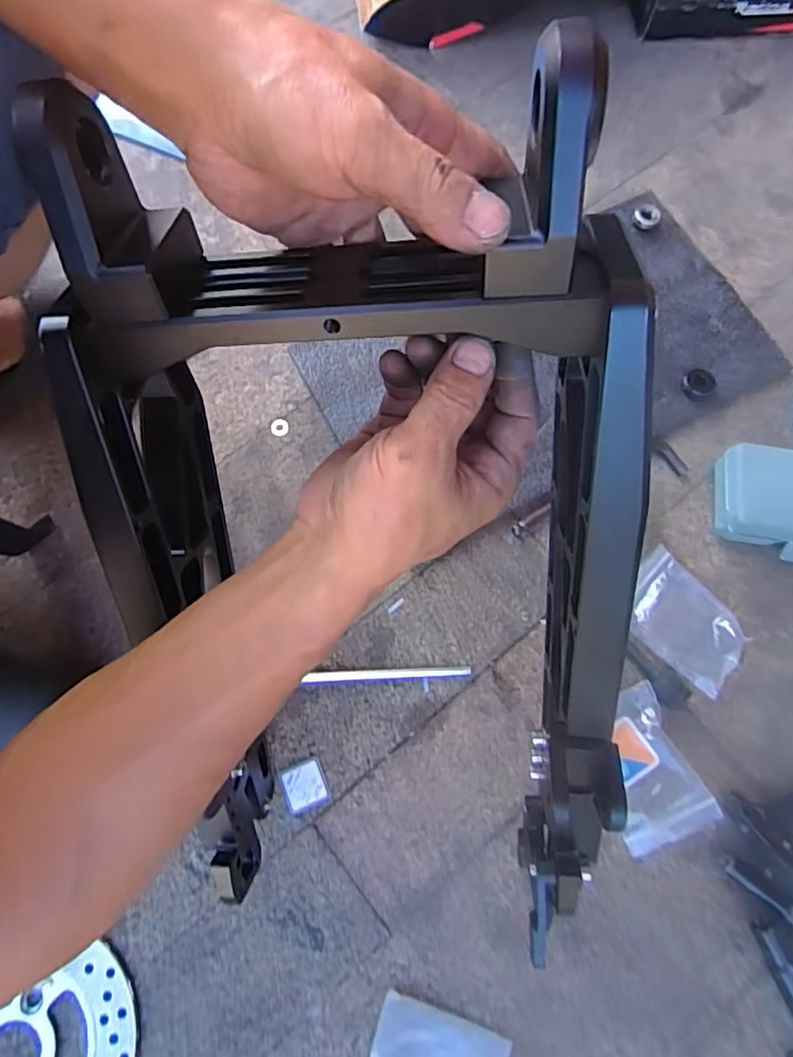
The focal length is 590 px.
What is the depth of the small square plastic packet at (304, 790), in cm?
48.5
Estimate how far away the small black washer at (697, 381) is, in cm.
57.1
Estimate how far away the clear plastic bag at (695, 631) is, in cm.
52.1
